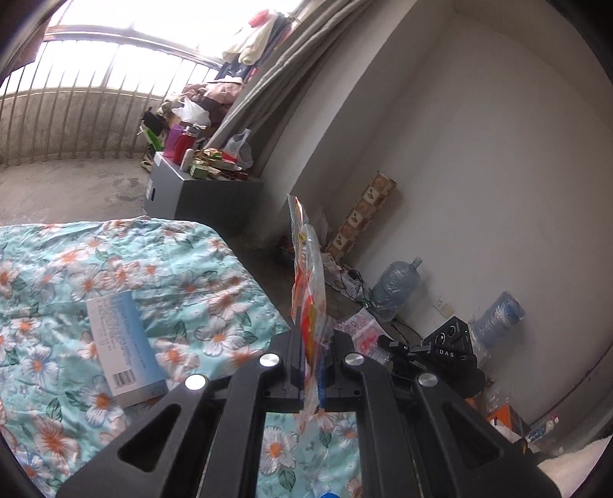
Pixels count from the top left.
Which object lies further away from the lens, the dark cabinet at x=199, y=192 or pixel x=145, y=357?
the dark cabinet at x=199, y=192

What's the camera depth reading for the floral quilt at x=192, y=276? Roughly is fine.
36 cm

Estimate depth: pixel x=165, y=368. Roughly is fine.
24 cm

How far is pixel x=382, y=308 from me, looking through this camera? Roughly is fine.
156 cm

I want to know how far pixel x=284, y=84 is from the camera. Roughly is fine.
111 cm

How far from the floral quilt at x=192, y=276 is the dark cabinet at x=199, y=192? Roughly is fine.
73 cm

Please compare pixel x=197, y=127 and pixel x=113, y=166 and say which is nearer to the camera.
pixel x=197, y=127

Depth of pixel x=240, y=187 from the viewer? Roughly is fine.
116 cm

